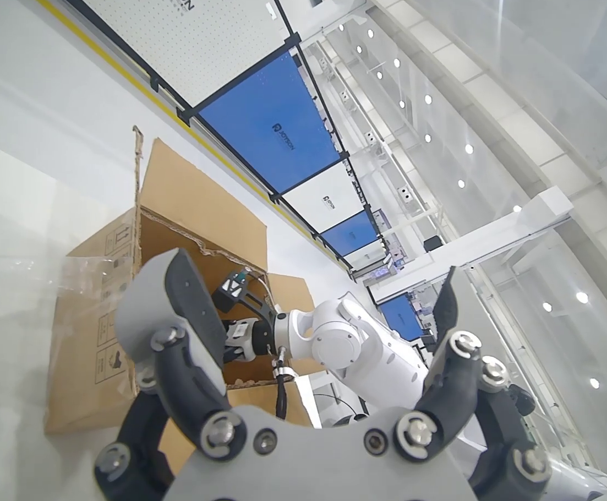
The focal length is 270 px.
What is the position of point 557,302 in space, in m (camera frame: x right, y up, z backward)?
(7.179, -1.471, -6.621)

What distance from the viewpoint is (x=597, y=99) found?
4.857 m

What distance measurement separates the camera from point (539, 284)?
701.0 cm

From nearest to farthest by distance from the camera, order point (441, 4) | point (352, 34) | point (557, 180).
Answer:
1. point (557, 180)
2. point (441, 4)
3. point (352, 34)

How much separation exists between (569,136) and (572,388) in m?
6.872

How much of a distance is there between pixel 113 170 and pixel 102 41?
1.072 m

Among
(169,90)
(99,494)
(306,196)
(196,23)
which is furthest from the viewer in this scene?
(306,196)

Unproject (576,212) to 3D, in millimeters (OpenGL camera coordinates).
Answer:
(6482, 913, -5512)

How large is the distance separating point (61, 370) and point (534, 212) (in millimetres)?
8349

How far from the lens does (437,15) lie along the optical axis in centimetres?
727.2

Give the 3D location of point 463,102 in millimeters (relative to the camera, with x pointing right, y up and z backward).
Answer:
(4810, 4511, -7540)

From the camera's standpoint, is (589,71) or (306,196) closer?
(306,196)

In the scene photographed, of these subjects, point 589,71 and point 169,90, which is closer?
point 169,90

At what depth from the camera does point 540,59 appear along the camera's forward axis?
220.72 inches

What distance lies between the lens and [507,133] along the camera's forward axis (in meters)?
6.566

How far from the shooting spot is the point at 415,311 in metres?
7.355

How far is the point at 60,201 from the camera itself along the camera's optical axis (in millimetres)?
422

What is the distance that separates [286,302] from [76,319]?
14.24 inches

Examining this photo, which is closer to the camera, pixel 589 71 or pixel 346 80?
pixel 589 71

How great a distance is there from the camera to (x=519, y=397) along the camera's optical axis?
159.3cm

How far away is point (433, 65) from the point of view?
7913 millimetres

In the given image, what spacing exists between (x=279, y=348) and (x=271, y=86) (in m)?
2.487

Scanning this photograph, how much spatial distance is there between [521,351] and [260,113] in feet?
30.196
